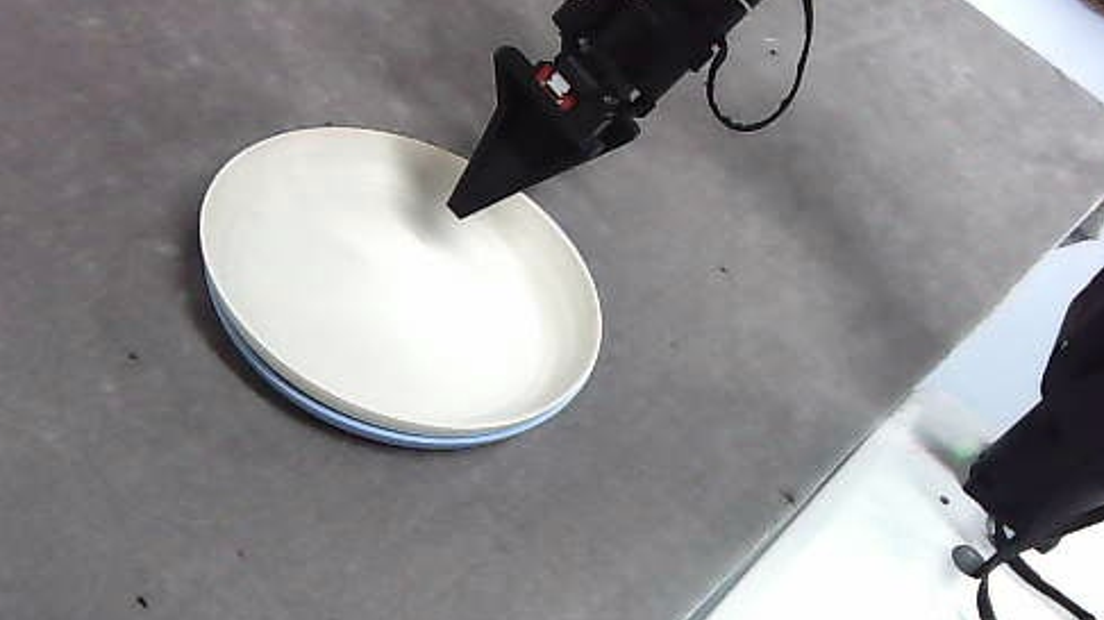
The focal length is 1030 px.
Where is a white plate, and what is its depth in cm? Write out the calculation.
Location: (421, 321)
Opposite edges: (217, 175), (575, 390)
Size in the image = √((575 − 217)² + (390 − 175)²) = 418 px
Real size ≈ 20.0 cm
Distance = focal length × real size ÷ size in the image = 1030 × 20.0 ÷ 418 = 49.3 cm
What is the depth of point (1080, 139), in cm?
85.7
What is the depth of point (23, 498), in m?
0.416
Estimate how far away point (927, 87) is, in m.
0.831
